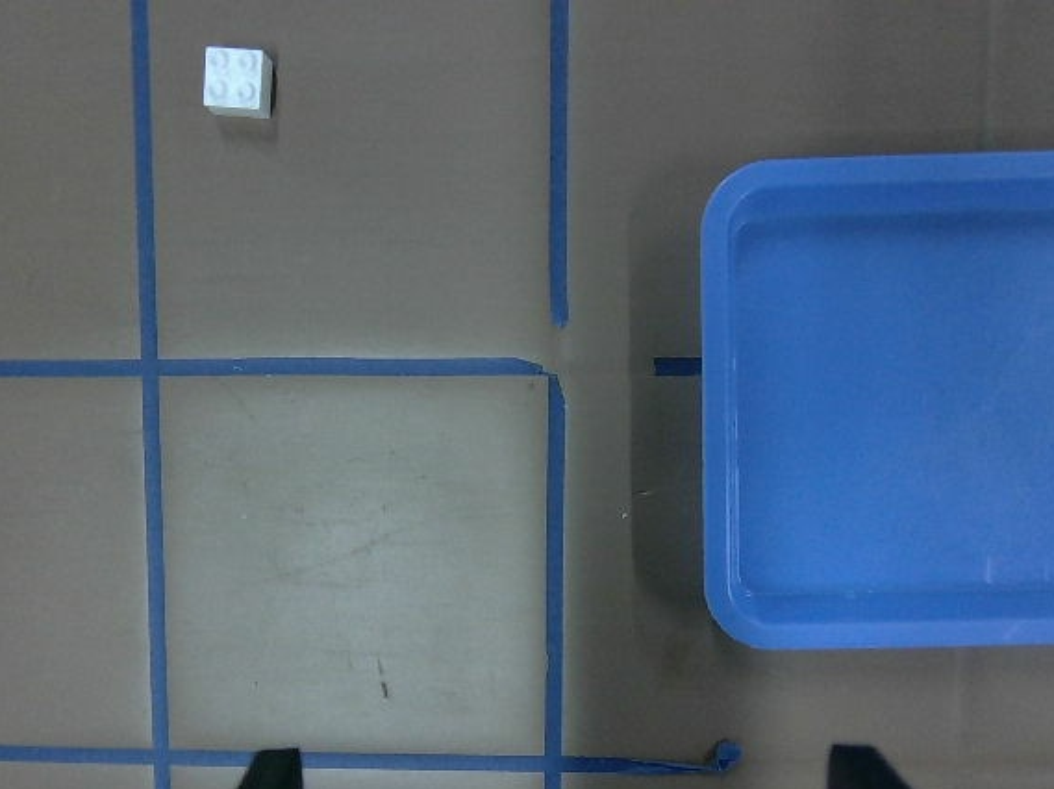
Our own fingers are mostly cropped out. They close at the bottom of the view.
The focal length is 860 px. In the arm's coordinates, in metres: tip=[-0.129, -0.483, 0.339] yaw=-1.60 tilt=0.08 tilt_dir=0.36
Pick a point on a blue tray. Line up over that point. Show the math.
Blue tray: pixel (899, 300)
Spot straight below the gripper: (546, 520)
Offset right in the picture ≈ 0.201 m
Offset up in the picture ≈ 0.123 m
Picture right, in the arm's axes = (cos(yaw), sin(yaw)) = (cos(-1.60), sin(-1.60)) = (-0.029, -1.000)
Picture up, in the arm's axes = (-sin(yaw), cos(yaw)) = (1.000, -0.029)
Move = offset right · picture right + offset up · picture up = 0.201 · (-0.029, -1.000) + 0.123 · (1.000, -0.029) = (0.117, -0.205) m
Target = tip + move = (-0.129, -0.483) + (0.117, -0.205) = (-0.012, -0.688) m
Distance to move = √(0.117² + (-0.205)²) = 0.236 m
Lined up before the move (within 0.02 m)? 0.236 ≥ 0.02, so no
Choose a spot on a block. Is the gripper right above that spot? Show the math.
Block: pixel (236, 84)
Spot straight below the gripper: (546, 520)
Offset right in the picture ≈ -0.167 m
Offset up in the picture ≈ 0.248 m
Picture right, in the arm's axes = (cos(yaw), sin(yaw)) = (cos(-1.60), sin(-1.60)) = (-0.029, -1.000)
Picture up, in the arm's axes = (-sin(yaw), cos(yaw)) = (1.000, -0.029)
Move = offset right · picture right + offset up · picture up = -0.167 · (-0.029, -1.000) + 0.248 · (1.000, -0.029) = (0.253, 0.160) m
Target = tip + move = (-0.129, -0.483) + (0.253, 0.160) = (0.124, -0.323) m
Distance to move = √(0.253² + 0.160²) = 0.299 m
Lined up (within 0.02 m)? 0.299 ≥ 0.02, so no
